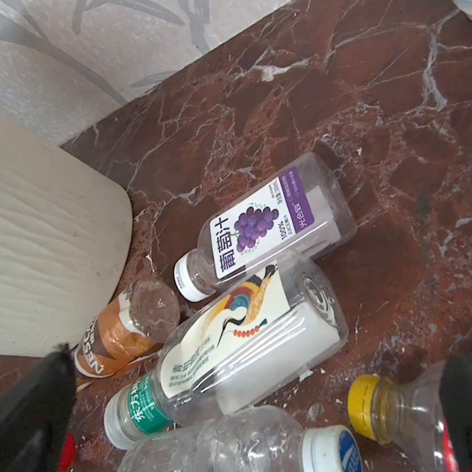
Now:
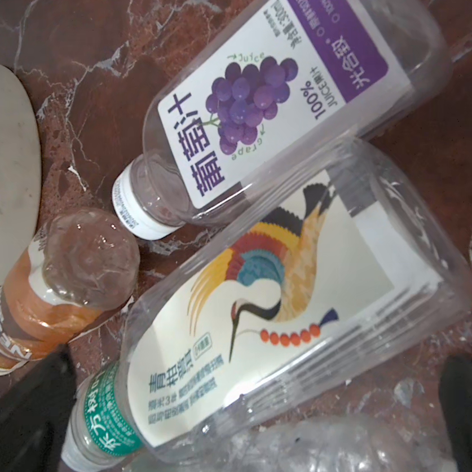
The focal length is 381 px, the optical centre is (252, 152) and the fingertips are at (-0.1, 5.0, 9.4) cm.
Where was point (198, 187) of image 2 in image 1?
[221, 267]
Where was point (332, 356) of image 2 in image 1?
[263, 340]
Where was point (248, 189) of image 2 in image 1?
[246, 271]
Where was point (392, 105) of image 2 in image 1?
[316, 239]
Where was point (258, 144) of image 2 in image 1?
[254, 248]
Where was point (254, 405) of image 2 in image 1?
[222, 370]
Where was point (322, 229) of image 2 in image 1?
[268, 284]
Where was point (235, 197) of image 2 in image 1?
[239, 274]
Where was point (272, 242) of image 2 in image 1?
[248, 290]
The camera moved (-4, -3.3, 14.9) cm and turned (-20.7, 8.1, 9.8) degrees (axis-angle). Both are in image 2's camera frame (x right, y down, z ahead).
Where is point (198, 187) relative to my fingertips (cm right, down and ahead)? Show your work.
Match in image 1: (221, 267)
Lens distortion: small, but non-square pixels can throw off triangulation
Estimated depth ≈ 16.2 cm
Right of the camera = (x - centre x) * depth / focal length = (198 - 252) * 16.2 / 381 = -2.3 cm
Down from the camera = (y - centre y) * depth / focal length = (187 - 152) * 16.2 / 381 = 1.5 cm
Offset = (right, down, depth) - fingertips = (-2.3, 1.5, 16.2) - (-0.1, 5.0, 9.4) = (-2.2, -3.5, 6.8) cm
Between the fingers? no
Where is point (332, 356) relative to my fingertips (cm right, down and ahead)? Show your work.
Match in image 1: (263, 340)
Lens distortion: small
Corrected for the turn = (263, 340) rotated by (20.7, -8.1, -9.8) degrees = (228, 190)
Shift in y = 190 - 356 = -166 px
Pixels from centre = 190 - 152 = 38 px
Depth = (focal length * move down - pixels from centre * move ahead) / shift = (381 * (-3.3) - 38 * 14.9) / (-166) = (-1257.3 - 566.2) / (-166) = -1823.5 / (-166) = 11.0 cm
Right of the camera ≈ 2.3 cm
Down from the camera ≈ 5.5 cm
Offset = (right, down, depth) - fingertips = (2.3, 5.5, 11.0) - (-0.1, 5.0, 9.4) = (2.4, 0.5, 1.6) cm
Between the fingers? maybe
